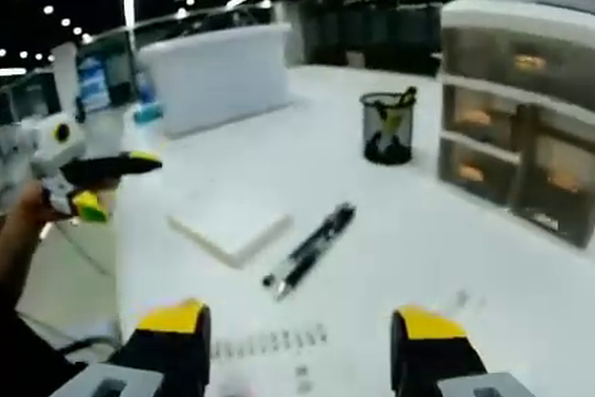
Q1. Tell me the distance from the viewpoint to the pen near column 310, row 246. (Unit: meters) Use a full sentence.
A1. In this image, the depth of the pen near column 310, row 246 is roughly 0.273 meters.

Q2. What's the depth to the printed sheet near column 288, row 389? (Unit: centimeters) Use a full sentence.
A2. From where the picture was taken, the printed sheet near column 288, row 389 is about 14.3 centimeters away.

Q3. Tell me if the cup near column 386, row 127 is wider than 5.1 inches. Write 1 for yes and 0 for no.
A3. 0

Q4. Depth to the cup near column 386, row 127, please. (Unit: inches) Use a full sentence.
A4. Along the camera's viewing axis, the cup near column 386, row 127 is 15.9 inches out.

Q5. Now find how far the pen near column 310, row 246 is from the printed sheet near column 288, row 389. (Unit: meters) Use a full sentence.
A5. distance from the printed sheet near column 288, row 389 to the pen near column 310, row 246 is roughly 0.146 meters

